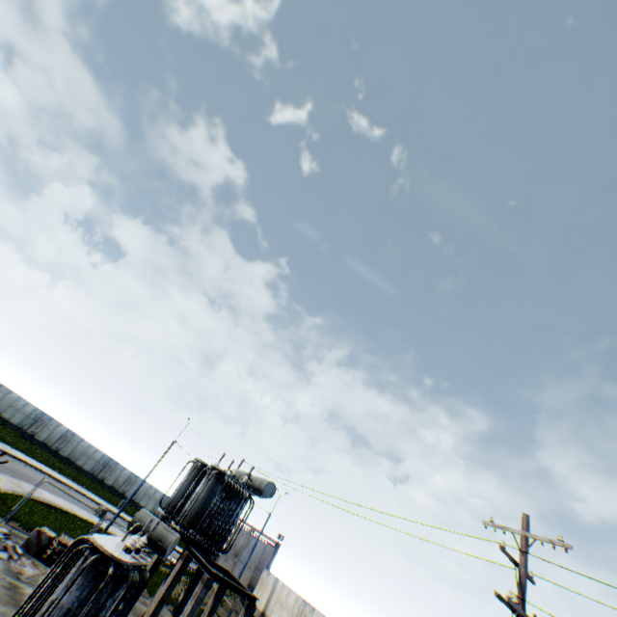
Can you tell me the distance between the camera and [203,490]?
14703mm

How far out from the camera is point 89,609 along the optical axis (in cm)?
820

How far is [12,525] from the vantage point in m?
14.6

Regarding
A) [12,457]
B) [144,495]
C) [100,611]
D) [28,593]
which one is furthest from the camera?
[144,495]

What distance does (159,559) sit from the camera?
43.9 ft

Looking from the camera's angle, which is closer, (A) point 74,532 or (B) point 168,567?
(A) point 74,532

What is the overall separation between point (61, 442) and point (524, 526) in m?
53.7

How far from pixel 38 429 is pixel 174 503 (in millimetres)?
39459

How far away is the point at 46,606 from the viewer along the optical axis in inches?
315

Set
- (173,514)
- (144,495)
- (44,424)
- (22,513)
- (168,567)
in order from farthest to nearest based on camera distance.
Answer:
(144,495) > (44,424) > (168,567) > (22,513) > (173,514)

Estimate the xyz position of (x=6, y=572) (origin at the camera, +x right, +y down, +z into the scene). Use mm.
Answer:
(-11113, 9695, 11344)

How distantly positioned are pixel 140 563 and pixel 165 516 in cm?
730

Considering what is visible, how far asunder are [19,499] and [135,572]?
14831 mm

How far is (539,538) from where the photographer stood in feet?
29.8

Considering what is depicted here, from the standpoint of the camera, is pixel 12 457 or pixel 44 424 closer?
pixel 12 457

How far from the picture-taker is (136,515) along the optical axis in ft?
37.3

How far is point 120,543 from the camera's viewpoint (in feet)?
32.4

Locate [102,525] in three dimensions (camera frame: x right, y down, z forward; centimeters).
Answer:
(-1691, 1786, 2534)

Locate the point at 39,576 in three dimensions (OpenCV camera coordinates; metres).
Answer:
(-10.92, 10.84, 12.50)

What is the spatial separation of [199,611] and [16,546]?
42.7 feet

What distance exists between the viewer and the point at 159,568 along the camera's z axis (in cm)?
2292

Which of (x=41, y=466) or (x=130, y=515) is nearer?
(x=41, y=466)

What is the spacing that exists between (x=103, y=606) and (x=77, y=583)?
4.71 ft
